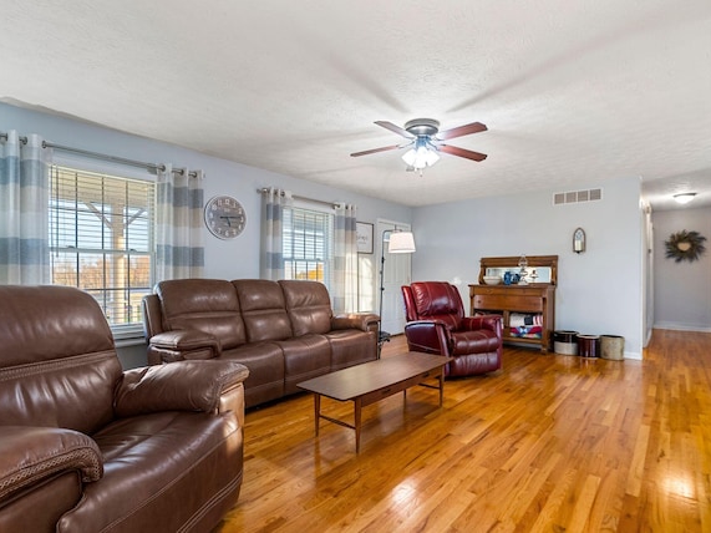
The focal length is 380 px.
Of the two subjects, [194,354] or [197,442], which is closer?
[197,442]

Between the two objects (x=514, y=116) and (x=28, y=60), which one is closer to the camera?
(x=28, y=60)

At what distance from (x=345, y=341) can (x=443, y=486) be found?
1996 millimetres

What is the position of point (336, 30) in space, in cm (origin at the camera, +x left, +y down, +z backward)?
(9, -122, -198)

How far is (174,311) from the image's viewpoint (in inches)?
130

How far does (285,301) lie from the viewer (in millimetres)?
4124

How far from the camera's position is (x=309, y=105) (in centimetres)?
287

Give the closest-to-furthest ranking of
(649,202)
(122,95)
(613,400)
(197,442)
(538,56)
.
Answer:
1. (197,442)
2. (538,56)
3. (122,95)
4. (613,400)
5. (649,202)

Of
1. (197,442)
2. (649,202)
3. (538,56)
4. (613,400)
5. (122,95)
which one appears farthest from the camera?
(649,202)

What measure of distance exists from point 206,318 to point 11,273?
1.39m

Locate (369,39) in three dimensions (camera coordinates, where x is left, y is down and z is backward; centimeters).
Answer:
(-7, -121, -204)

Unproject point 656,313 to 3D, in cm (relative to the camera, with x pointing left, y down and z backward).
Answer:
(-605, 94, -753)

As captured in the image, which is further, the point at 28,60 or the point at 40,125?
the point at 40,125

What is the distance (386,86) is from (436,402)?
2.53 m

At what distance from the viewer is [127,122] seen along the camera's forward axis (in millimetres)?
3300

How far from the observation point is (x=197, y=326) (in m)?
3.35

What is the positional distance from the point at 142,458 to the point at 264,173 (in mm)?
3875

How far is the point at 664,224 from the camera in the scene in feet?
24.0

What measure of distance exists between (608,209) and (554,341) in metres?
1.92

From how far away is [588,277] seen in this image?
522cm

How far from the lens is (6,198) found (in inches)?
115

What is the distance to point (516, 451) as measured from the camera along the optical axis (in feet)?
7.87

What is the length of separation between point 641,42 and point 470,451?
252cm
